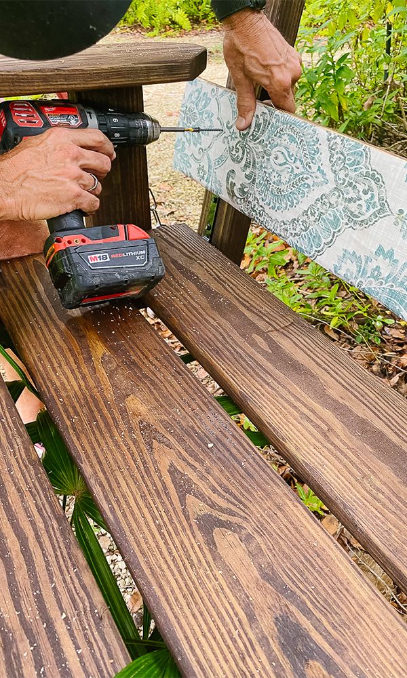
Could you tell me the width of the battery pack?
74mm
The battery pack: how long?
115mm
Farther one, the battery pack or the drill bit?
the drill bit
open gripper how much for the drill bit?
4mm
